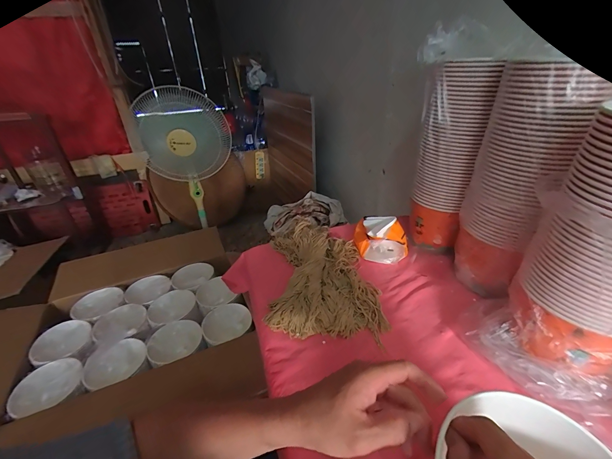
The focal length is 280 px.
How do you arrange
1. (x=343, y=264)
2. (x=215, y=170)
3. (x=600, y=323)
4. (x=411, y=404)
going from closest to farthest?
(x=411, y=404) → (x=600, y=323) → (x=343, y=264) → (x=215, y=170)

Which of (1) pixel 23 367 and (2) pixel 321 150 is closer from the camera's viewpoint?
(1) pixel 23 367

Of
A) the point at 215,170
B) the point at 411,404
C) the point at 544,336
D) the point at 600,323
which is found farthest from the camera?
the point at 215,170

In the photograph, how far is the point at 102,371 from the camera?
2.755ft

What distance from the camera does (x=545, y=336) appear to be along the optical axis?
41.2 centimetres

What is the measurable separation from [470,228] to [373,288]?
0.741 feet

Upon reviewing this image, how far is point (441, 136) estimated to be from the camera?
582 millimetres

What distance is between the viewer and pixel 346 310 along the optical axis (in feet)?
1.773

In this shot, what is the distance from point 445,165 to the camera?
24.00 inches

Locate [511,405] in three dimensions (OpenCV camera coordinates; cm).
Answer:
(19.7, 16.9, 26.9)

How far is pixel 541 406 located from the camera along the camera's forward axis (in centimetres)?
26.1

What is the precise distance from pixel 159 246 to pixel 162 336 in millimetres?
550

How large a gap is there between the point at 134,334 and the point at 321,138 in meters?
1.315

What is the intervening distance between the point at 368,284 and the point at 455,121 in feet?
1.234

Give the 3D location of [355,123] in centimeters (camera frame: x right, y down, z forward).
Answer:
(28.1, -60.5, 160.4)

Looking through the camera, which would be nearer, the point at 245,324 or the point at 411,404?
the point at 411,404

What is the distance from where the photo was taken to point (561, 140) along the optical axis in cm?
40.8

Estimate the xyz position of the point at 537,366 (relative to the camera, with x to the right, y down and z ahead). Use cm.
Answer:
(34.5, 20.5, 41.8)

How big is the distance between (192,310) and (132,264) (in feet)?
1.704

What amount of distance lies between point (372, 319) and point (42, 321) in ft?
3.835

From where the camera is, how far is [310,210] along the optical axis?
1.324 metres

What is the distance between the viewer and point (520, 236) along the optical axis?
477 millimetres

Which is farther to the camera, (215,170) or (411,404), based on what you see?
(215,170)
